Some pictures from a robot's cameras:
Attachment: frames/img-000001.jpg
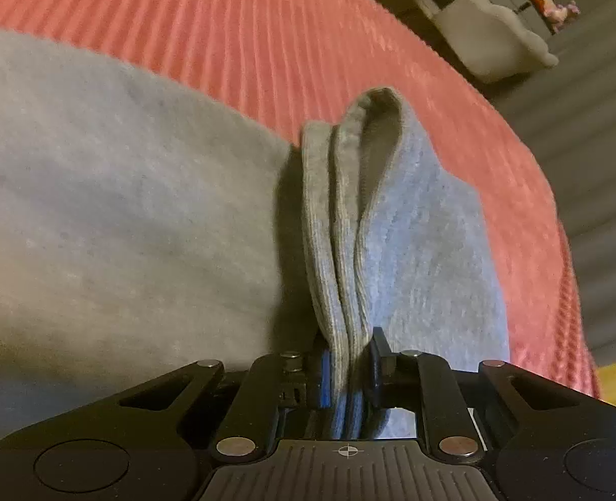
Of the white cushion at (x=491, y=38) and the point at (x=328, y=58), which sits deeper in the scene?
The white cushion at (x=491, y=38).
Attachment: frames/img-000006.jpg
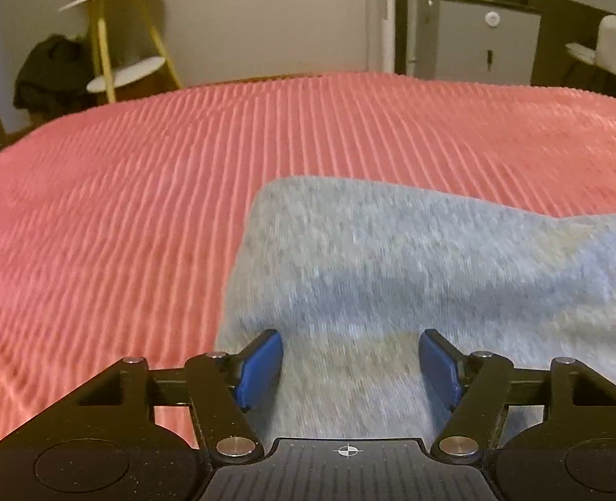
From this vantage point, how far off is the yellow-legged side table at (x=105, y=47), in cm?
119.5cm.
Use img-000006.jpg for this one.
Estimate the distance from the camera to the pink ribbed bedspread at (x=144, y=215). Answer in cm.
29.3cm.
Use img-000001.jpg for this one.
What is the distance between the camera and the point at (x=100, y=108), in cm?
11.8cm.
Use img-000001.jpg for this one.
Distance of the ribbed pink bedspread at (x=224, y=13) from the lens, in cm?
22.5cm.
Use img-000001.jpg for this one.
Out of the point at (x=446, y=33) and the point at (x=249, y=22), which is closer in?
The point at (x=249, y=22).
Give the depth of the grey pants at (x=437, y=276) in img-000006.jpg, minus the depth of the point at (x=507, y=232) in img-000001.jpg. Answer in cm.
-28.1cm.
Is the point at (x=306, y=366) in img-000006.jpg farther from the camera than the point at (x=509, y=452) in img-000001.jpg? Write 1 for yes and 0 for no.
1
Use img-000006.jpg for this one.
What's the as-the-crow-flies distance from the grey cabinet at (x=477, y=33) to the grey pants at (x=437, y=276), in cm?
134.5cm.
